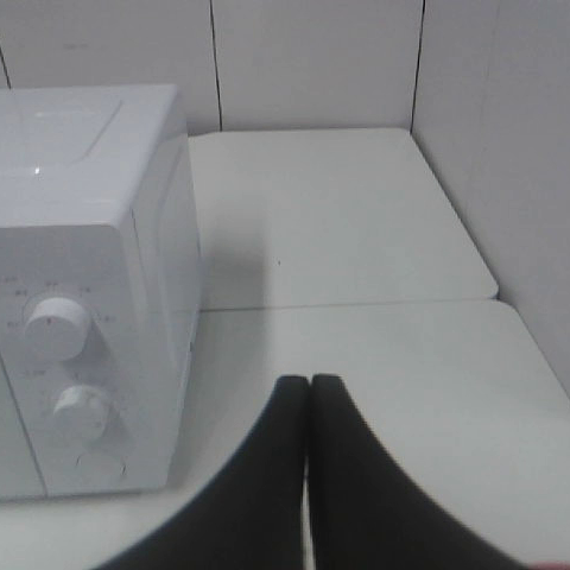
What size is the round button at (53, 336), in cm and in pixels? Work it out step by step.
True size ~ 4.1 cm
Opposite edges: (46, 358), (66, 299)
Size in pixels = sqrt((66 - 46)**2 + (358 - 299)**2) = 62 px
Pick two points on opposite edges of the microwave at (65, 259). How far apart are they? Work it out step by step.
True size ~ 34.4 cm
Opposite edges: (65, 89), (65, 494)
Size in pixels = 494 - 89 = 405 px
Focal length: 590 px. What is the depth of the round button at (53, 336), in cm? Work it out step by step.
Depth = focal length * true size / size in pixels = 590 * 4.1 / 62 = 39.0 cm
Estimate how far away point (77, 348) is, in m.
0.38
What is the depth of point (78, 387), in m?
0.41
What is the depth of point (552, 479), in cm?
49.1
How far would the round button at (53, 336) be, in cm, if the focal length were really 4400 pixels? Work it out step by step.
Depth = focal length * true size / size in pixels = 4400 * 4.1 / 62 = 291.0 cm
